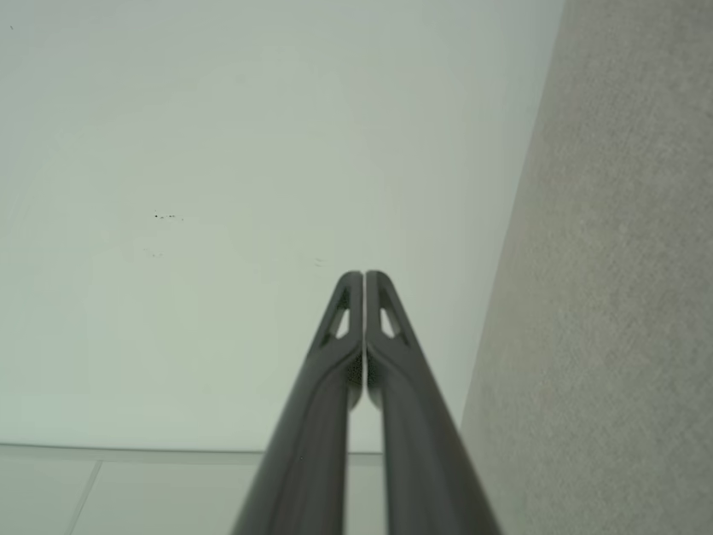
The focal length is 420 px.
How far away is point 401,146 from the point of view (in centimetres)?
59.5

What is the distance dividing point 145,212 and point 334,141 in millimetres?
312

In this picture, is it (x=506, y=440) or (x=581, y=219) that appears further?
(x=506, y=440)

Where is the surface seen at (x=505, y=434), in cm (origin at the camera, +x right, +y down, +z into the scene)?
(14.7, 16.5, 41.2)

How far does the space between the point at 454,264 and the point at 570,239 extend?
0.431m

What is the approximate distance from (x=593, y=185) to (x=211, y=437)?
857mm

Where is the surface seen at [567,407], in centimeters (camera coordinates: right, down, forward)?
(14.3, 9.5, 28.0)

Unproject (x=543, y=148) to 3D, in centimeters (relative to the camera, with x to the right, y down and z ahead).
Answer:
(15.1, -9.7, 33.2)

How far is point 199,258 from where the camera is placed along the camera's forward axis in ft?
2.174

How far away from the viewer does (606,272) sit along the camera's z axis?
235 mm

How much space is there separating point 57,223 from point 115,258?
0.102 meters

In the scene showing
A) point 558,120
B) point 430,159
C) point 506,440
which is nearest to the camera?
point 558,120

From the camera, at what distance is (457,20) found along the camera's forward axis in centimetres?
50.0

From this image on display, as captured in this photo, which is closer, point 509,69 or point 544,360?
point 544,360

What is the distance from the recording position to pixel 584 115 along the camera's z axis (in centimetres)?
26.2

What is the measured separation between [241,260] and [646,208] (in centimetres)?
56.9

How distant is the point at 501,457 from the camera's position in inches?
16.58

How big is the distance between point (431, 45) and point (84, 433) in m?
1.005

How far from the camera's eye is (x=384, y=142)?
594mm

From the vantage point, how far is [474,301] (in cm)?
75.3

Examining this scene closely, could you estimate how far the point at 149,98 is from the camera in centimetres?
56.3

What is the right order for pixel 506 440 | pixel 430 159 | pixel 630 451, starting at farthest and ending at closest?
pixel 430 159 > pixel 506 440 > pixel 630 451

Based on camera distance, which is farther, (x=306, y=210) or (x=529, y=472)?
(x=306, y=210)
